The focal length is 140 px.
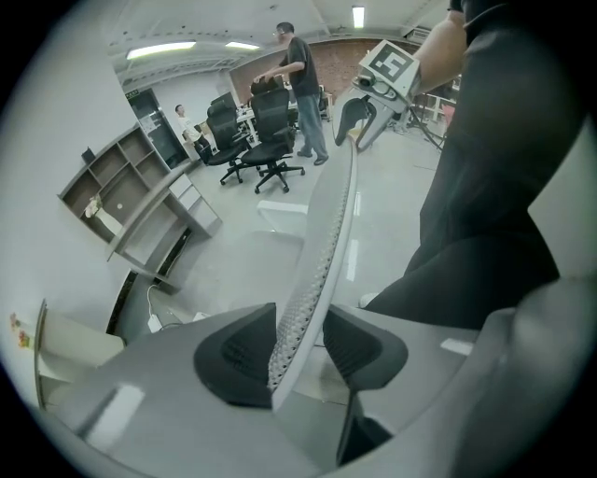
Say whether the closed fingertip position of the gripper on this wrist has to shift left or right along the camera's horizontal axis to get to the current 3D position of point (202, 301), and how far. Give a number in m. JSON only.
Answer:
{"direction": "left", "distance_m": 0.806}

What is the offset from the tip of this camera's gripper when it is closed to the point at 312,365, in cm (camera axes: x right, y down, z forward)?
(7.4, 69.4, 54.5)

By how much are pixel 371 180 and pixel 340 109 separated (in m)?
1.534

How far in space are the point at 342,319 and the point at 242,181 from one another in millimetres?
2266

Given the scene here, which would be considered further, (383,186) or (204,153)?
(204,153)

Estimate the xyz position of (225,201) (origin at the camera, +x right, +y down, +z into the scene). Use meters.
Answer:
(-0.991, -0.503, 1.764)

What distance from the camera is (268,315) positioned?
3.87 inches

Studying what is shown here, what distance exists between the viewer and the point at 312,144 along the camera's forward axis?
1.645m

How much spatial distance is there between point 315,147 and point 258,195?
0.984 meters

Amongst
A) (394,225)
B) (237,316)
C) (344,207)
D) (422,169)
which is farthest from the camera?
(422,169)

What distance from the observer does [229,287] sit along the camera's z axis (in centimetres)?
103.4

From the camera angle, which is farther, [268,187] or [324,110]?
[324,110]

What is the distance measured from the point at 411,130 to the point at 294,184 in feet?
11.689

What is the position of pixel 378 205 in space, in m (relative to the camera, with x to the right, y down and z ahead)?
(0.775, -0.311, 1.234)

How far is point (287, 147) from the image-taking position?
4.433ft

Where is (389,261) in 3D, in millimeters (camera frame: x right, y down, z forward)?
(675, 176, 925)

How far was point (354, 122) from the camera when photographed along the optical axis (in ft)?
0.719

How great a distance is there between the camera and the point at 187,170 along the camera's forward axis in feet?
10.253

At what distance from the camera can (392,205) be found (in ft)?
3.953

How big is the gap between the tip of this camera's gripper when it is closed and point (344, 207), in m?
0.092

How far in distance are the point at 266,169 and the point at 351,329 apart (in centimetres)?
222.0

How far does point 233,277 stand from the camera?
107.5 cm

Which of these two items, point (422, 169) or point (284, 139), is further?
point (422, 169)

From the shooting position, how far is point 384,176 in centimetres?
146.5

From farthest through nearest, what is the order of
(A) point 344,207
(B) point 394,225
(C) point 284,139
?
1. (C) point 284,139
2. (B) point 394,225
3. (A) point 344,207

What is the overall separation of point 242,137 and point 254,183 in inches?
24.81

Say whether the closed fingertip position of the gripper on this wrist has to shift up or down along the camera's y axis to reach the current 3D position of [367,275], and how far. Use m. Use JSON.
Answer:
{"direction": "down", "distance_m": 0.211}
